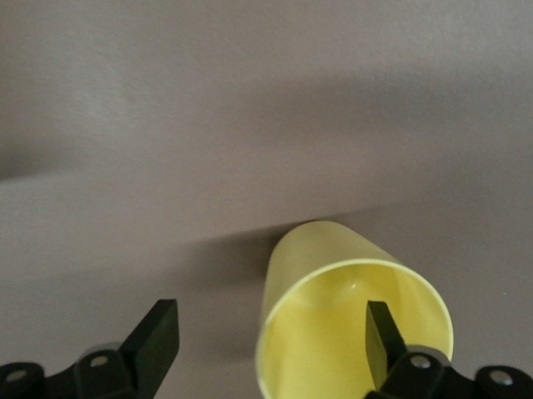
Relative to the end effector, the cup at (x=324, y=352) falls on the right.
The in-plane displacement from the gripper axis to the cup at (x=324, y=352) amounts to 2.4 centimetres to the right and 2.5 centimetres down.
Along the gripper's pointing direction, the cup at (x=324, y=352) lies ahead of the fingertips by 3.0 centimetres.
